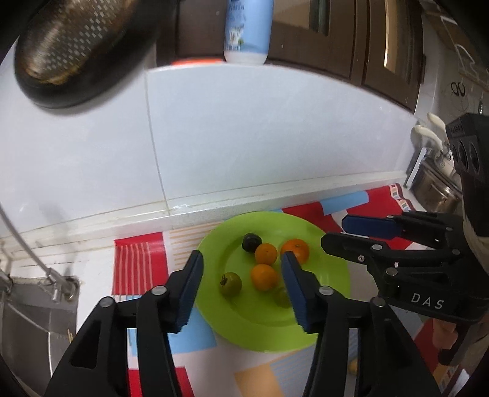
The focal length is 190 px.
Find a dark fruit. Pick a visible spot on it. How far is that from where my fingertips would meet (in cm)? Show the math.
Where the fingertips would meet: at (241, 256), depth: about 13.1 cm
Dark fruit: at (252, 240), depth: about 25.8 cm
Ahead = object depth - fingertip depth = 25.8 - 13.1 = 12.7 cm
Right of the fingertips: about 1.4 cm
Down from the fingertips: about 1.1 cm
Total distance = sqrt(ahead^2 + right^2 + down^2) = sqrt(12.7^2 + 1.4^2 + 1.1^2) = 12.8 cm
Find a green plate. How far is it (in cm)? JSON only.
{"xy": [250, 320], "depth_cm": 19.3}
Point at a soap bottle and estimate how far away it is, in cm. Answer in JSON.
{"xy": [243, 47], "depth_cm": 16.8}
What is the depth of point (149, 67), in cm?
15.0
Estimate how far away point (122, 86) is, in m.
0.146
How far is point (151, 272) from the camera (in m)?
0.234
